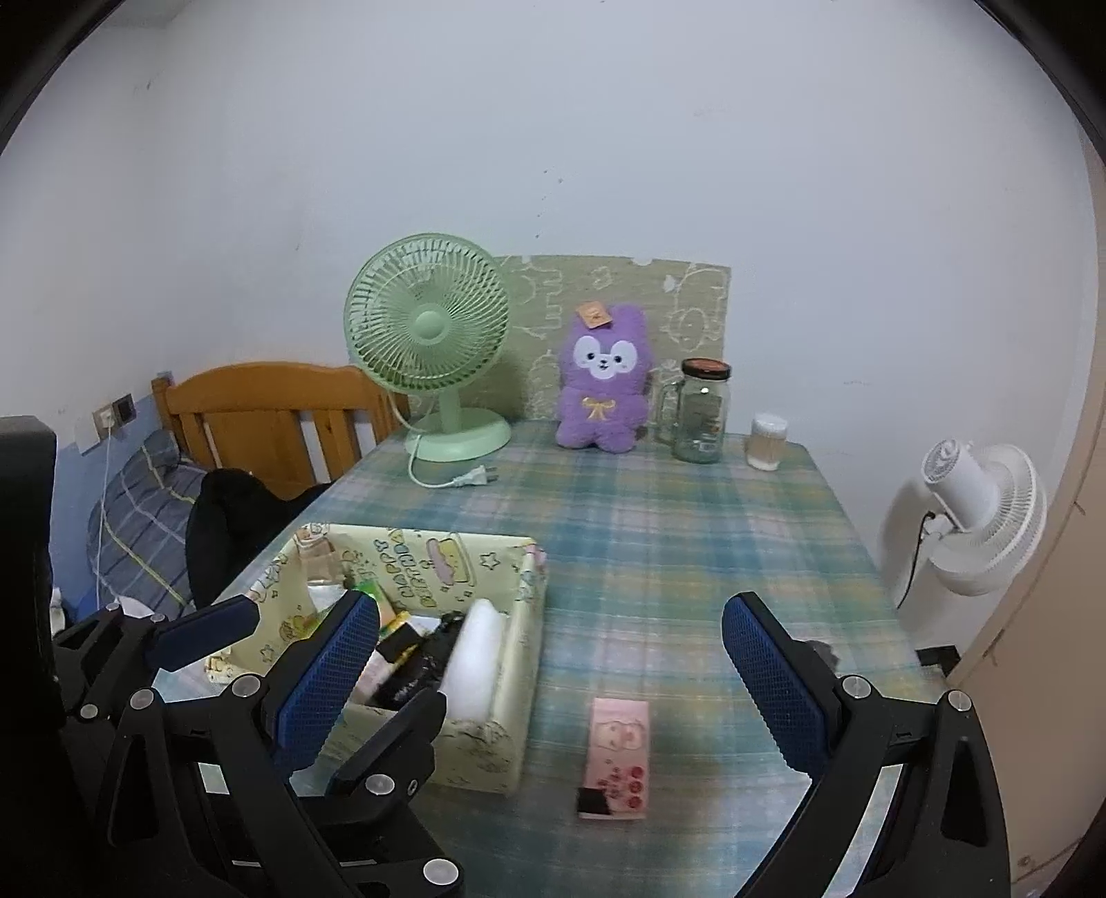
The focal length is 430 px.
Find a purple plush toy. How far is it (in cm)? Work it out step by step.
Pixel: (608, 360)
Edges: (602, 448), (606, 324)
Span in pixels = √((606 − 602)² + (448 − 324)²) = 124 px
Actual span ≈ 18.6 cm
Depth = focal length × actual span / span in pixels = 430 × 18.6 / 124 = 64.5 cm
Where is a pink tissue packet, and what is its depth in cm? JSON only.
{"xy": [616, 774], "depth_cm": 21.9}
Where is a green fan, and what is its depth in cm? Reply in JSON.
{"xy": [428, 316], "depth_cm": 46.8}
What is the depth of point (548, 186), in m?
0.547
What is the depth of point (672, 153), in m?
0.483
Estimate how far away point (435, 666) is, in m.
0.266
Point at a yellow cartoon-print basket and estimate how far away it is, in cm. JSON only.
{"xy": [428, 572], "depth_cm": 31.3}
